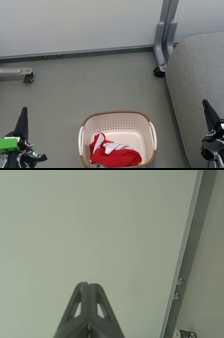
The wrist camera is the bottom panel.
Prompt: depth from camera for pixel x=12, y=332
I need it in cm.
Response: Around 97.8 centimeters.

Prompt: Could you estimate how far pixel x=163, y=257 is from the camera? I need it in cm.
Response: Around 93.1 centimeters.

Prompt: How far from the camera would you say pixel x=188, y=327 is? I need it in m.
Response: Around 1.042 meters.

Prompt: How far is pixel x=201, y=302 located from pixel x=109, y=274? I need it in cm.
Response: Around 39.9 centimeters.

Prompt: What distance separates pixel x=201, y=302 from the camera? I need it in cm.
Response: Around 94.1 centimeters.

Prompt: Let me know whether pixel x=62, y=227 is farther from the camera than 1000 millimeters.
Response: No.

